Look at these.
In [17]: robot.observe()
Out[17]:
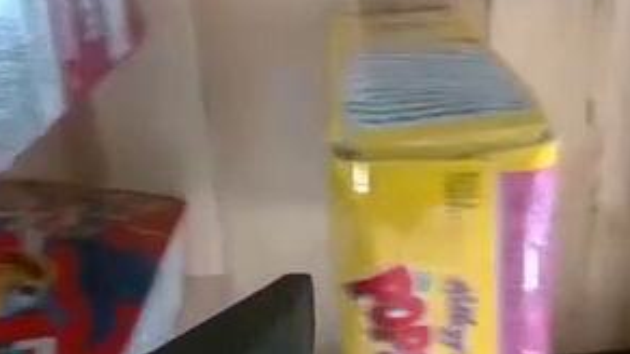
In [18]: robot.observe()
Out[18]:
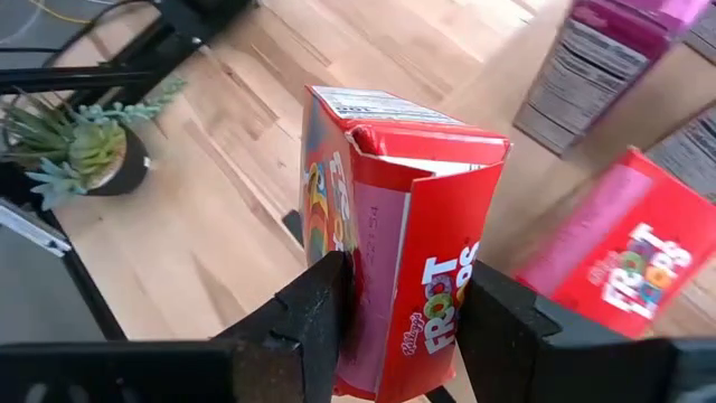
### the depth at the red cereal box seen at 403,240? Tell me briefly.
Around 8 centimeters.

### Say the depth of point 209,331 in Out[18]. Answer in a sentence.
It's roughly 42 centimeters from the lens.

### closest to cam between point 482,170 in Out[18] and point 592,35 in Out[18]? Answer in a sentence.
Point 482,170 in Out[18] is closer to the camera.

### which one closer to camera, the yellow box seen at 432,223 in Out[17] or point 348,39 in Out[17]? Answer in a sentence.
It's the yellow box seen at 432,223 in Out[17].

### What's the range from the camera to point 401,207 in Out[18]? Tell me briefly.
Looks like 7 centimeters.

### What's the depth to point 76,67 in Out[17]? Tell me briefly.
Around 17 centimeters.

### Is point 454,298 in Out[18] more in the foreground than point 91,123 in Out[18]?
yes

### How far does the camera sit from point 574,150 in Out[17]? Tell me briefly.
24 centimeters, roughly.

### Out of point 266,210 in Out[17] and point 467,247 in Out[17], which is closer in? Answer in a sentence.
It's point 467,247 in Out[17].

